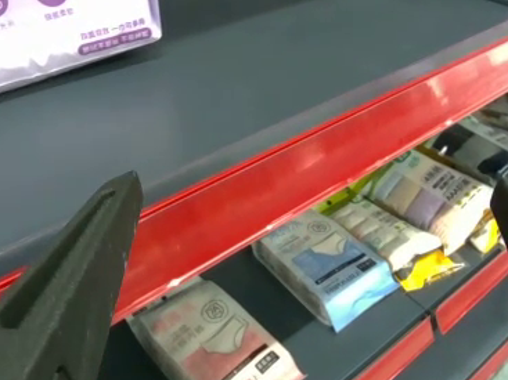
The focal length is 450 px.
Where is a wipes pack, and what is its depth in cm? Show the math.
Pixel: (328, 267)
Endpoints: (296, 295), (352, 238)
Span in pixels = √((352 - 296)² + (295 - 238)²) = 80 px
Real span ≈ 12.4 cm
Depth = focal length × real span / span in pixels = 450 × 12.4 / 80 = 69.8 cm
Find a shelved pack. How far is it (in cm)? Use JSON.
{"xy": [226, 364], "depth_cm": 55.1}
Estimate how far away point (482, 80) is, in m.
0.328
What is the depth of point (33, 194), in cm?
20.6
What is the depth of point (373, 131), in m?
0.273
